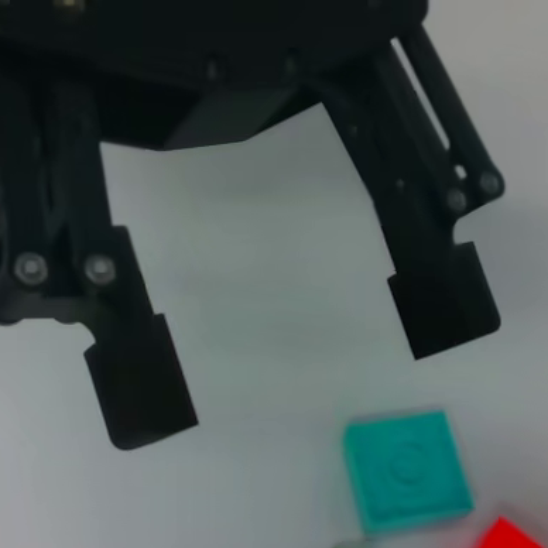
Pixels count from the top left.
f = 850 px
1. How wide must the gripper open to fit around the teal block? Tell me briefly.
The teal block: about 3.3cm.
